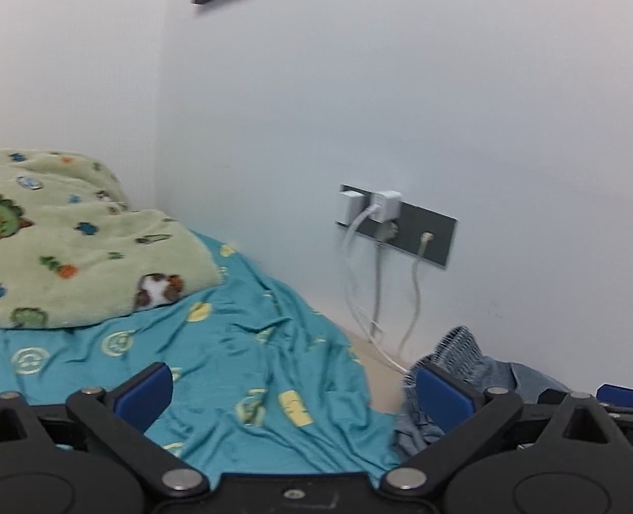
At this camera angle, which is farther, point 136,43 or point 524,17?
point 136,43

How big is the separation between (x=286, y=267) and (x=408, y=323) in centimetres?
33.9

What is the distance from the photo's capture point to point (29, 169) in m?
0.863

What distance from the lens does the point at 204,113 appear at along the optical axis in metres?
1.042

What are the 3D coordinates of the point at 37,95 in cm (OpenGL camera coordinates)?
(-91.4, 56.0, -92.5)

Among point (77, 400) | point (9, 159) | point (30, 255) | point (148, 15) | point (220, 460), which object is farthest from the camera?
point (148, 15)

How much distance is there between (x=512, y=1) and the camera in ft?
1.388

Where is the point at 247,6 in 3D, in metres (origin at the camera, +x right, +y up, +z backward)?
(-0.170, 0.657, -0.824)

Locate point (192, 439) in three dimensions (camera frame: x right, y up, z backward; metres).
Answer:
(-0.146, -0.216, -0.395)

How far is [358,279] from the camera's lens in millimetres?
753

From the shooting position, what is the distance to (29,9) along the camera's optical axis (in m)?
0.778

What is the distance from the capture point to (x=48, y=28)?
85.9cm

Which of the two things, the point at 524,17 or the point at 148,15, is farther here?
the point at 148,15

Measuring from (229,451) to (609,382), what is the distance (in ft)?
1.826

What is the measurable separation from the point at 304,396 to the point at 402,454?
6.44 inches

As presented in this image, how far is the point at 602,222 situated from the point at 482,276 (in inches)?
8.55

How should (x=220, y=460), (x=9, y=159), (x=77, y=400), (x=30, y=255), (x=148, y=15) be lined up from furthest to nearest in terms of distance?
(x=148, y=15) > (x=9, y=159) > (x=30, y=255) > (x=220, y=460) > (x=77, y=400)

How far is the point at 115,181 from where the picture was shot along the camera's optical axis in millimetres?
1154

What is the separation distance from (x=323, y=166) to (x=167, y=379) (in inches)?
27.04

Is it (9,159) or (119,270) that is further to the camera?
(9,159)

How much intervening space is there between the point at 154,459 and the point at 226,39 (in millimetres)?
1081

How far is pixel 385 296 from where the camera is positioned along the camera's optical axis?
2.345 ft

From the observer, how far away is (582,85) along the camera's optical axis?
394mm
